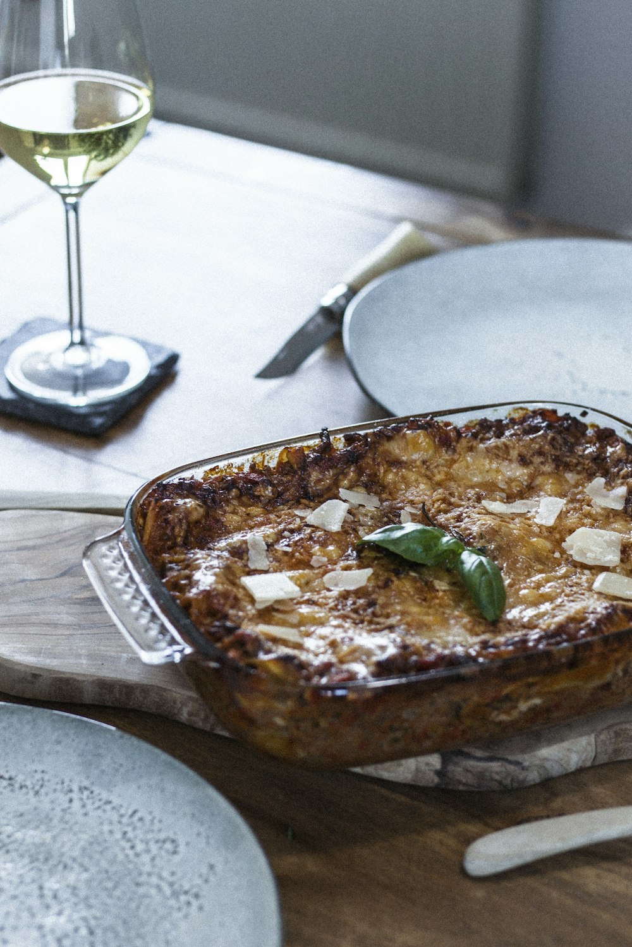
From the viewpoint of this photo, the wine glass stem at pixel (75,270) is 102 centimetres away.
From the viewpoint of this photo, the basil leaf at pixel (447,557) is 78 centimetres away.
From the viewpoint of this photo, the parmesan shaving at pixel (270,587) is 76 centimetres away.
